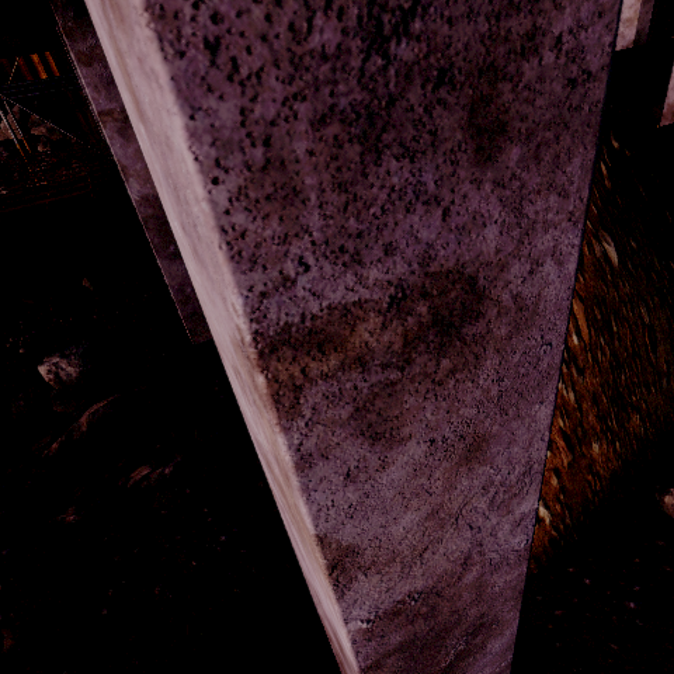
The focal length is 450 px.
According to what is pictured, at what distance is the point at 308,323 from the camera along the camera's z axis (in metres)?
0.60

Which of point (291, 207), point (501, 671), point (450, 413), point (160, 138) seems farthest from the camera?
point (501, 671)

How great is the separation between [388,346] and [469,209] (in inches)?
8.9

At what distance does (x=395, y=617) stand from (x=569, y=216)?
39.2 inches

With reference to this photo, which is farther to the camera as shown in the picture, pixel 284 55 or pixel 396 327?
pixel 396 327

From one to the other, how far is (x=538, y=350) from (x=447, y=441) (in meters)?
0.25

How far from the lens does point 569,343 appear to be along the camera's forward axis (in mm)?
2762

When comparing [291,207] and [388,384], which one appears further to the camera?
[388,384]

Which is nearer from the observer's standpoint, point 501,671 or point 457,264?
point 457,264

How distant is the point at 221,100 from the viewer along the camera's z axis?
442 millimetres

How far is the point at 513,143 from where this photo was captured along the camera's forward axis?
62 centimetres

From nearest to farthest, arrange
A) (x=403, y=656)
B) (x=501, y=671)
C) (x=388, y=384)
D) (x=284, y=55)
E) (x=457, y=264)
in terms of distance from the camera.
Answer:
(x=284, y=55), (x=457, y=264), (x=388, y=384), (x=403, y=656), (x=501, y=671)

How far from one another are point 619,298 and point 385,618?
2.90 metres

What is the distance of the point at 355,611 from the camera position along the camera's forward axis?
3.26ft

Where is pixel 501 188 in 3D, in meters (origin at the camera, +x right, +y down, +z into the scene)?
(0.24, -0.21, 0.64)

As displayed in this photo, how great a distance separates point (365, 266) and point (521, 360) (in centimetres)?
43

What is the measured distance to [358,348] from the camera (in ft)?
2.15

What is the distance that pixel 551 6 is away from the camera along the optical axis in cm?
55

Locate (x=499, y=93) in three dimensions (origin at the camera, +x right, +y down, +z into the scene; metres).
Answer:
(0.21, -0.31, 0.57)

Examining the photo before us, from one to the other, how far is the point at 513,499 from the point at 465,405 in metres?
0.44

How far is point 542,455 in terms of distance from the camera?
1.07 metres

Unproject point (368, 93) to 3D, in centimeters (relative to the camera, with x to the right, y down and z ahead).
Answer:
(4, -27, 50)

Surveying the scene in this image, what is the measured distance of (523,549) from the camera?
128 cm
